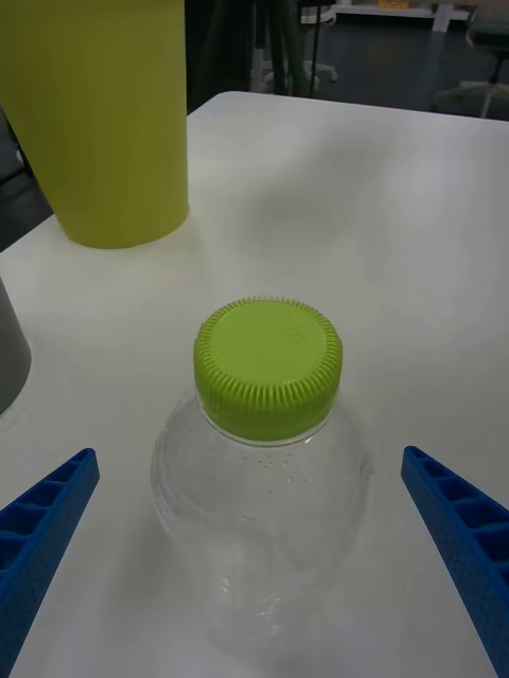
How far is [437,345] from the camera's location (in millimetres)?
366

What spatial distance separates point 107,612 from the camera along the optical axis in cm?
22.4

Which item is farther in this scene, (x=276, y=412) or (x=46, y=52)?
(x=46, y=52)

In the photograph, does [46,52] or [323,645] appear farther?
[46,52]

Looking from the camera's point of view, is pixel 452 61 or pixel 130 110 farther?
pixel 452 61

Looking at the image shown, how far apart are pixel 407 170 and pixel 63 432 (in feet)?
1.907

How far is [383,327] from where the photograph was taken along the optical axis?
0.381m

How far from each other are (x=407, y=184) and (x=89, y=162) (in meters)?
0.419

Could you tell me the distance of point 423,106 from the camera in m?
3.122

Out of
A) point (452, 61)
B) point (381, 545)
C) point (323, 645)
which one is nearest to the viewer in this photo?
point (323, 645)

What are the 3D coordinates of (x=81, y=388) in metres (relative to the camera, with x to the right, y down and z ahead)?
(-0.137, 0.038, 0.332)

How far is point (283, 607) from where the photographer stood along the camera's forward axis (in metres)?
0.226

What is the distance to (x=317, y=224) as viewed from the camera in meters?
0.508

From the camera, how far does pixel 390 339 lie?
1.217ft

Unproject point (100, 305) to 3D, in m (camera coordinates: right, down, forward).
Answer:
(-0.148, -0.035, 0.403)

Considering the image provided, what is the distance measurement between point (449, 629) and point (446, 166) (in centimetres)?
60.9

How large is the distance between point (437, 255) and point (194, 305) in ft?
0.901

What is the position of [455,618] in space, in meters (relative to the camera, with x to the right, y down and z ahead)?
(0.110, 0.150, 0.224)

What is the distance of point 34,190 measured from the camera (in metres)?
2.144

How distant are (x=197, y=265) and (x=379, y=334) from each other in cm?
20.2

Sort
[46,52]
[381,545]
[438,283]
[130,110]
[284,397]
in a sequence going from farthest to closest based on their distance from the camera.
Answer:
[438,283] > [130,110] > [46,52] > [381,545] > [284,397]

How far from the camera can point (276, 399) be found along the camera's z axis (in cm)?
7.6

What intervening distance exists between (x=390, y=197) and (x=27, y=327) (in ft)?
1.528
